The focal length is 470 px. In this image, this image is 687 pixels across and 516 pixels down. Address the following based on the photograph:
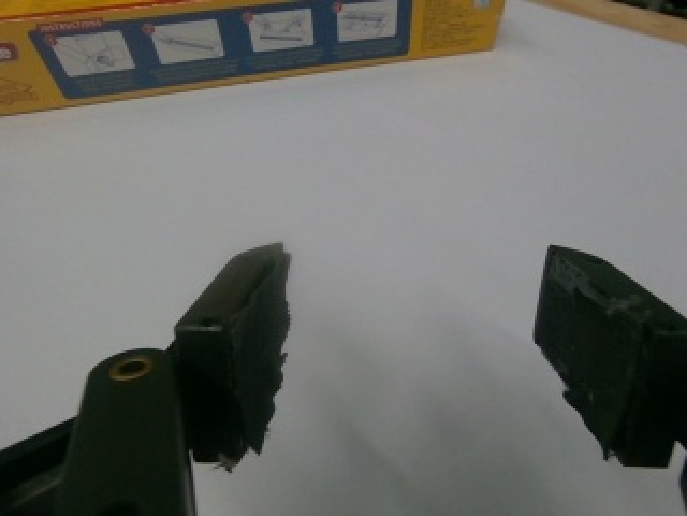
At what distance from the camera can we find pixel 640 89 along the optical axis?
0.28m

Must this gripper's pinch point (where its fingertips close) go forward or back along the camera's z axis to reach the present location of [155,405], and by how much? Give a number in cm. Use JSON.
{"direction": "back", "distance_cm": 5.3}

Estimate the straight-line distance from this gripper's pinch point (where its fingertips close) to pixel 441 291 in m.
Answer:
0.08

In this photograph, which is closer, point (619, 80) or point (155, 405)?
point (155, 405)

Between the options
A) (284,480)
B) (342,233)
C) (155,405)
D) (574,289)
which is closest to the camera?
(155,405)

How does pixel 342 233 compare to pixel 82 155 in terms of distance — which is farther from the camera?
pixel 82 155

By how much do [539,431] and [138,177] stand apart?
0.716 ft

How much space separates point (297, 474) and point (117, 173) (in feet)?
0.59

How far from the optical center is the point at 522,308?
183 millimetres

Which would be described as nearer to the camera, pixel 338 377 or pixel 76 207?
pixel 338 377

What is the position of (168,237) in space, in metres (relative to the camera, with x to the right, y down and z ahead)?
(-0.080, -0.009, 0.217)

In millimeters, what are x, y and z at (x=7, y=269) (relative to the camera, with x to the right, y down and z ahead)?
(-145, 5, 208)

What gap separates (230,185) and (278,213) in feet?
0.11

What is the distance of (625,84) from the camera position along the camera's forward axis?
287mm

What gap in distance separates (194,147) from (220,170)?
2.7 centimetres

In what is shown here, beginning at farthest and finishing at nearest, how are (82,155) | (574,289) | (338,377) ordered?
(82,155) > (338,377) > (574,289)

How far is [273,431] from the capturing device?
157mm

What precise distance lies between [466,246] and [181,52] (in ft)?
0.65

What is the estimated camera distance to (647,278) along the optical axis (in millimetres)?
190

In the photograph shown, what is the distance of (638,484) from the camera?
140 mm

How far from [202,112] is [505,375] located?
0.22m

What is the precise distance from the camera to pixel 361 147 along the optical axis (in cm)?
25.4

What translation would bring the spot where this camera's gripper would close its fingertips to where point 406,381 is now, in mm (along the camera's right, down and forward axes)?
(8, 38, 55)

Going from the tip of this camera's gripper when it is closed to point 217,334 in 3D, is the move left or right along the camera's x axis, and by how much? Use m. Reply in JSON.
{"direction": "left", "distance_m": 0.032}

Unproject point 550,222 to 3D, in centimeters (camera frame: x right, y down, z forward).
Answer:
(9.7, -1.7, 21.3)

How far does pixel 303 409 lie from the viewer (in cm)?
16.2

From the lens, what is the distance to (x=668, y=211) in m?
0.21
